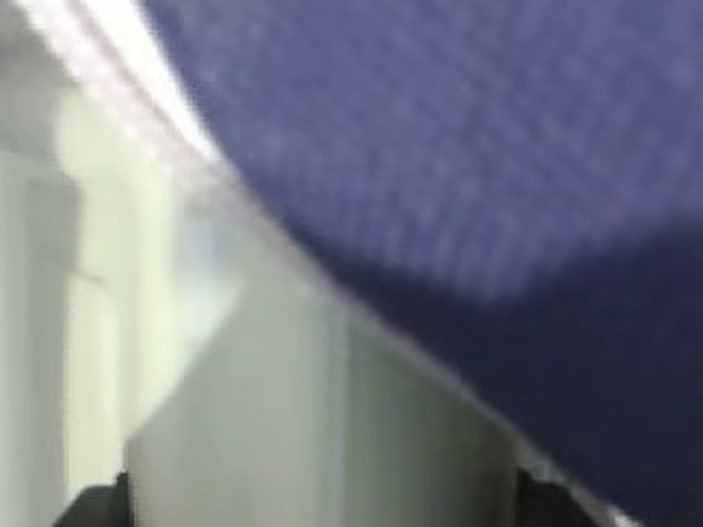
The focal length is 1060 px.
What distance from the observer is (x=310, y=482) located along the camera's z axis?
9.4 cm

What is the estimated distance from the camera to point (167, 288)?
0.096 meters

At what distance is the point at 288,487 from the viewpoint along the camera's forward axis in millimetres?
94

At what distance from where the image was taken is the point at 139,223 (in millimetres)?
98

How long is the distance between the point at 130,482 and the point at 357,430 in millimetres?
26

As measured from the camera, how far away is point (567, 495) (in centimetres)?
10.7

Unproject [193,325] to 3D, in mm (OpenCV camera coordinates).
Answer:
(-14, 6, 96)

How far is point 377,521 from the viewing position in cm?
9.4

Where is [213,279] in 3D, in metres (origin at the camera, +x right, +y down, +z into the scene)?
(-0.012, 0.001, 0.094)

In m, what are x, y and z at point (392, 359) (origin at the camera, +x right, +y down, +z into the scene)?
(0.004, 0.009, 0.093)

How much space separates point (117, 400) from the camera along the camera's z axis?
0.351 ft

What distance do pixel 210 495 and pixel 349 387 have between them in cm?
1.7

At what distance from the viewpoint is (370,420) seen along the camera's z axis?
0.306 feet

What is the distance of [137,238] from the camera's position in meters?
0.098
